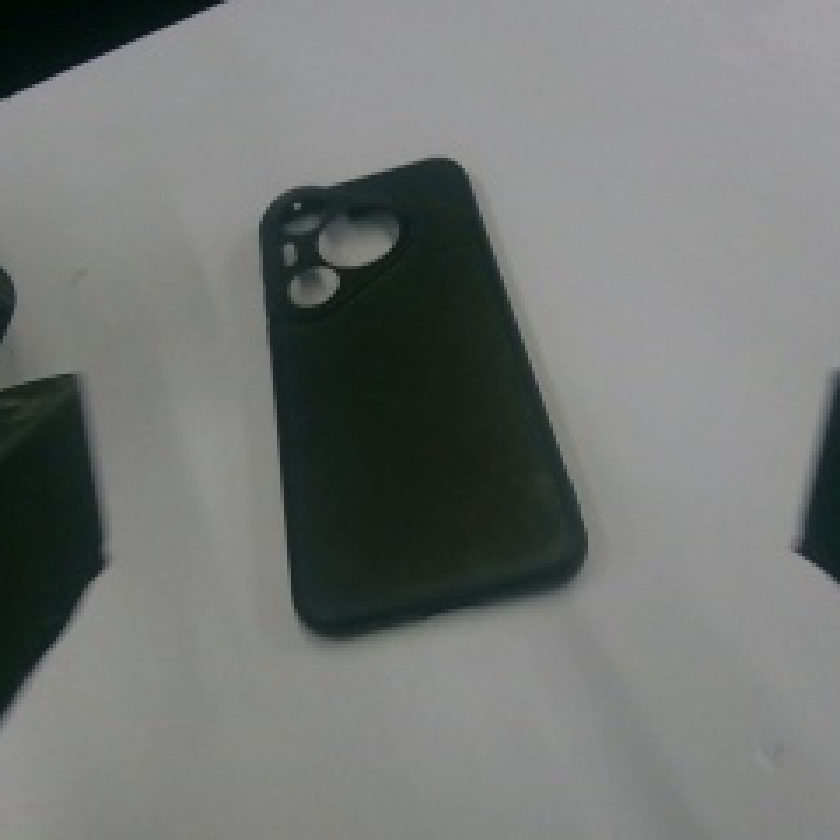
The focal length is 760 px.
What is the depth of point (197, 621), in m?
0.210
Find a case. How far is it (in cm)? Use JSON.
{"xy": [418, 393], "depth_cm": 22.2}
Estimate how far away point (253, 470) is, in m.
0.232
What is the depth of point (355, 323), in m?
0.241
